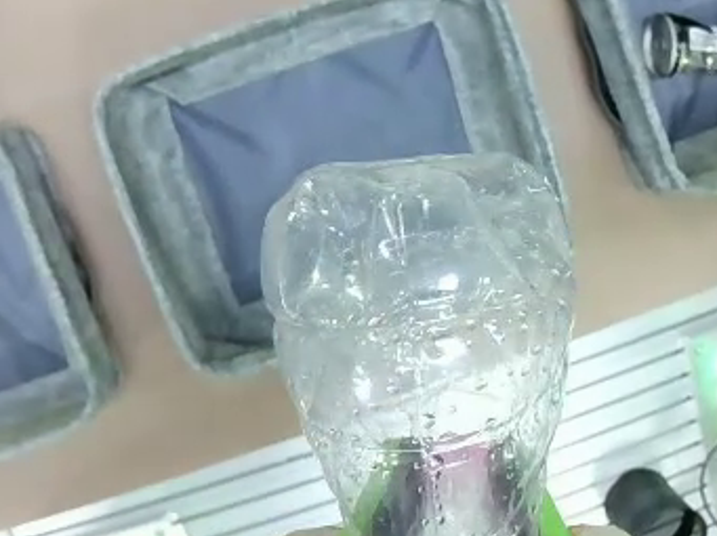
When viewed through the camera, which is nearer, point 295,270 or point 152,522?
point 295,270

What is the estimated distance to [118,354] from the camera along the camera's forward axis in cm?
58.8

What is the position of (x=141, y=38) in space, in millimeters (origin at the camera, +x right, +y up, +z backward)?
(-165, 173, -545)

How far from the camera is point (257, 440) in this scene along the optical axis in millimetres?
611

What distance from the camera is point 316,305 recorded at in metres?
0.10

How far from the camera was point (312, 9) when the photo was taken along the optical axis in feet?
1.56

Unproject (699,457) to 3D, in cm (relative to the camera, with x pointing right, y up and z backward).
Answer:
(39.4, -22.0, -80.6)

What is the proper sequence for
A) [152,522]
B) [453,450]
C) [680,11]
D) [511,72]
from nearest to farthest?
[453,450], [511,72], [680,11], [152,522]

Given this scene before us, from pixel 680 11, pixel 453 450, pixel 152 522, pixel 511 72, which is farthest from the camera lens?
pixel 152 522

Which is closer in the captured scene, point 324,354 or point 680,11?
point 324,354

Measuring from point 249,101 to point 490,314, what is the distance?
0.48 metres

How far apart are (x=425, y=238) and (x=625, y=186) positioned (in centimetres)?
53.6

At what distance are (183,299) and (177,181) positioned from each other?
3.52 inches

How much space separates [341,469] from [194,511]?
72.8 centimetres

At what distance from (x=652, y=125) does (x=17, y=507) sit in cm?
60.7

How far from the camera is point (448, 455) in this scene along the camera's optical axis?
0.311 ft

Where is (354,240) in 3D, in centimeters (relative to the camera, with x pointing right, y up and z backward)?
(-0.1, 0.4, -10.4)

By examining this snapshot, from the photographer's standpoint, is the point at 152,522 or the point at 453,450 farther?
the point at 152,522

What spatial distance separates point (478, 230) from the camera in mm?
102

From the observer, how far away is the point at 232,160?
561 mm

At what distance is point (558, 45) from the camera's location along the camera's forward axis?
1.857 ft

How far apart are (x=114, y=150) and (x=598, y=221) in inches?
14.73

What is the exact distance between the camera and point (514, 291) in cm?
9.9
